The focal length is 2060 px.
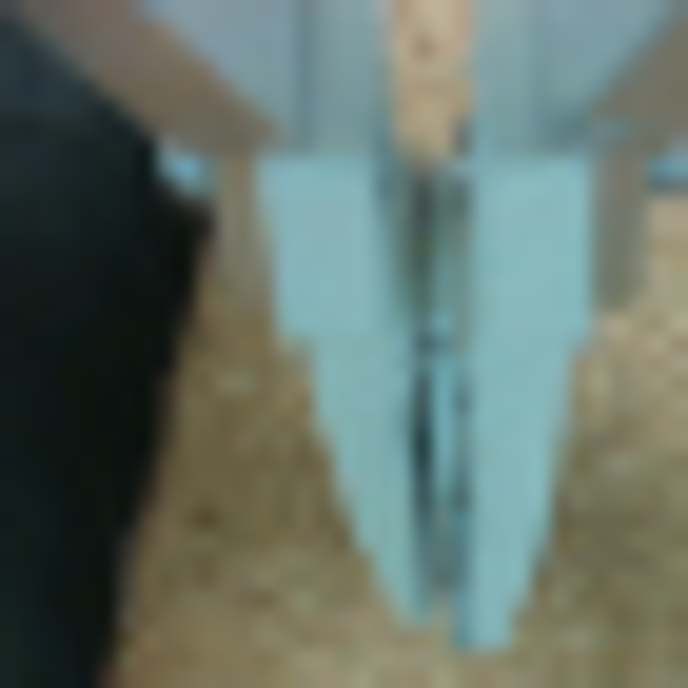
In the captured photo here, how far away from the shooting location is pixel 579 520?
33.9cm

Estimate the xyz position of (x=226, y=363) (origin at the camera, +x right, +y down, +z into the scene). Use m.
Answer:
(-0.021, 0.004, 0.374)

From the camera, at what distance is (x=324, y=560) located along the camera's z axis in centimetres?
34.4

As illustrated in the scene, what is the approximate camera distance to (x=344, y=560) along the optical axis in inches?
13.50

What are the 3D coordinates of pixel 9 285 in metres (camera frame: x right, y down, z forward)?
(-0.053, -0.009, 0.341)

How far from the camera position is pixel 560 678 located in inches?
12.63

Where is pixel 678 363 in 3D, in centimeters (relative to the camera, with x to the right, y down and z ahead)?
(5.8, 0.3, 35.6)

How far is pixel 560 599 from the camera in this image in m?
0.330

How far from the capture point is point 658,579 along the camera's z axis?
12.94 inches

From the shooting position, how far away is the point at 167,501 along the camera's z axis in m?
0.357

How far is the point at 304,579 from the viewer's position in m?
0.342

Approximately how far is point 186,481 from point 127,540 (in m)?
0.018

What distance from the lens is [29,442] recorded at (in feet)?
1.079
